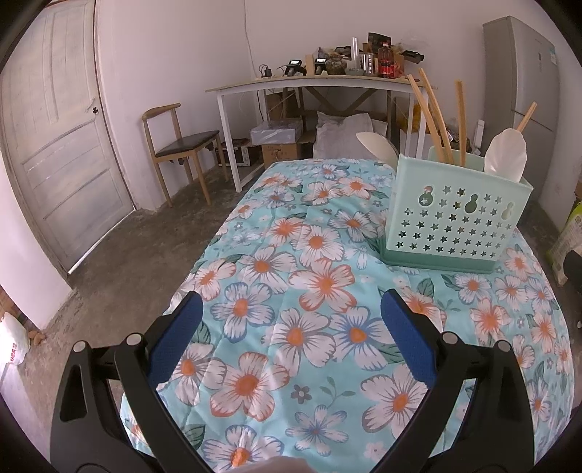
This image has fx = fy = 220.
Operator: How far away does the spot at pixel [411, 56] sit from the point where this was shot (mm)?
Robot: 1257 millimeters
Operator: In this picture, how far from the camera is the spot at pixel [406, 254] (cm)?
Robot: 24.9 centimeters
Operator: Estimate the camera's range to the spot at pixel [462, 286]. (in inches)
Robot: 8.3 inches
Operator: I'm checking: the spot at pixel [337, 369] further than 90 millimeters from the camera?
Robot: Yes
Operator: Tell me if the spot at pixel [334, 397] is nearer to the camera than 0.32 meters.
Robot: Yes
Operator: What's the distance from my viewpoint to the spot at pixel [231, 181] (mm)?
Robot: 1643 millimeters
